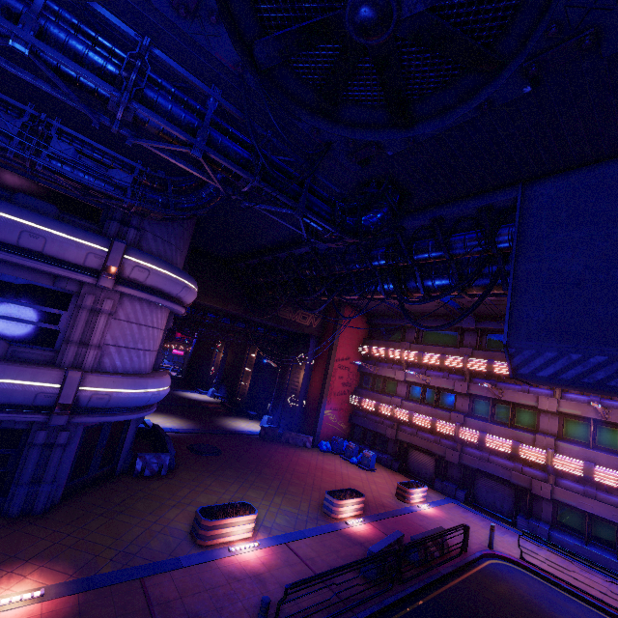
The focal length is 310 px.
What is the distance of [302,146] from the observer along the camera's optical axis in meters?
9.05

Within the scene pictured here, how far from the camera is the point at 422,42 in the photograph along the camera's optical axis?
487 centimetres

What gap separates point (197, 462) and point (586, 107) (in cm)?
2058

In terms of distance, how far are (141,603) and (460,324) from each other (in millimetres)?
22937

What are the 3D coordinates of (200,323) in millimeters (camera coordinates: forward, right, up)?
(26484, -9311, -1200)

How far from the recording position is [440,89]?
582cm

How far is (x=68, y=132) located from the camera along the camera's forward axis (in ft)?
26.8

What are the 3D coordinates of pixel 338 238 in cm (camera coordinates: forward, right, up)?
(862, 82, 198)

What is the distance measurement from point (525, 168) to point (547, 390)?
16.2 meters

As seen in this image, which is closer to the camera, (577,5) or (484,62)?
(577,5)

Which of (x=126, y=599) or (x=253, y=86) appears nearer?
(x=253, y=86)

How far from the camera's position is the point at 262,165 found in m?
6.70

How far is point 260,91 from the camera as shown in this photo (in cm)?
580

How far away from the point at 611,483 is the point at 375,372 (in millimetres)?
15500

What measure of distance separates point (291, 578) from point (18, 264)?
43.1 ft

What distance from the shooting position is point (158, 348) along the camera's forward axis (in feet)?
49.6

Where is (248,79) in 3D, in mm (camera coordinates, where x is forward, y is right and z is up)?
(5809, -1134, 4311)

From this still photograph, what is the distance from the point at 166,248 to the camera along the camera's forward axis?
13.3 metres

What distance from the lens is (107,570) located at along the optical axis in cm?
845

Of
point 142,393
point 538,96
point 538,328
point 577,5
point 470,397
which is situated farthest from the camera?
point 470,397

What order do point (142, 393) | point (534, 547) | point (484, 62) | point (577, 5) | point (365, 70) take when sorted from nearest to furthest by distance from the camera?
point (577, 5) < point (484, 62) < point (365, 70) < point (142, 393) < point (534, 547)

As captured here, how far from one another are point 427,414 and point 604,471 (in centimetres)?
985

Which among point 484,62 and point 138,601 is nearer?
point 484,62
